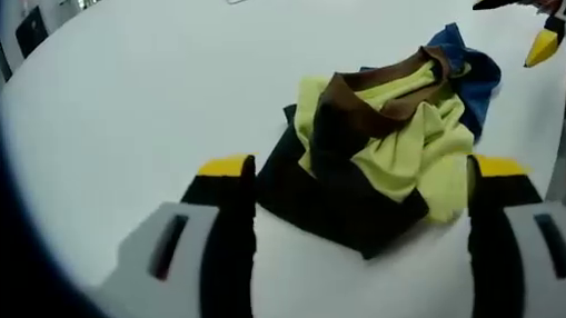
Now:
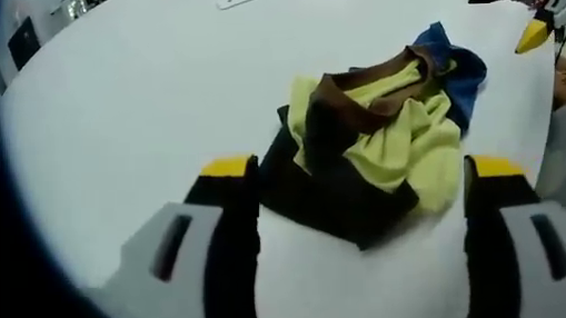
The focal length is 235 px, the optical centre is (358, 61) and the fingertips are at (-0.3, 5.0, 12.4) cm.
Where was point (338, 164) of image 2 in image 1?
[346, 169]
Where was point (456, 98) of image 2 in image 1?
[470, 102]
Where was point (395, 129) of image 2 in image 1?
[407, 134]
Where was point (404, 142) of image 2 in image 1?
[416, 148]
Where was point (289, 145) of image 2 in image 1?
[295, 147]
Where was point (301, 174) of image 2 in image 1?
[307, 178]
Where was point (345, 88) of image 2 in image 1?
[356, 88]
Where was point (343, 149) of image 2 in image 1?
[351, 154]
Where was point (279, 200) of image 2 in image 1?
[283, 205]
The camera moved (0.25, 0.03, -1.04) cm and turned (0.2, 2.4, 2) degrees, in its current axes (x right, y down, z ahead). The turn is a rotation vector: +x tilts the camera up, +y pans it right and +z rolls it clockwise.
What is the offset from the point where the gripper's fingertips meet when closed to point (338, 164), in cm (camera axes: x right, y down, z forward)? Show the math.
Match in image 1: (346, 169)
Lens distortion: small
Corrected for the turn = (346, 169) rotated by (-0.2, -2.4, -2) degrees = (340, 171)
Disparity in y = 171 - 164 = 7 px, too small to triangulate
Depth by eye ≈ 15.8 cm
Right of the camera ≈ -1.4 cm
Down from the camera ≈ 7.4 cm
From the fingertips = (right, down, depth) - fingertips = (-1.4, 7.4, 15.8) - (-0.3, 5.0, 12.4) = (-1.1, 2.4, 3.4) cm
Would closing now pinch that exact spot? no
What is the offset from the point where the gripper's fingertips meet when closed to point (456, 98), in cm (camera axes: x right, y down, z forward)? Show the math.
Match in image 1: (470, 102)
Lens distortion: too large to triangulate
Depth by eye ≈ 26.0 cm
Right of the camera ≈ 11.7 cm
Down from the camera ≈ 4.4 cm
From the fingertips = (right, down, depth) - fingertips = (11.7, 4.4, 26.0) - (-0.3, 5.0, 12.4) = (12.0, -0.6, 13.6) cm
Would closing now pinch that exact spot? no
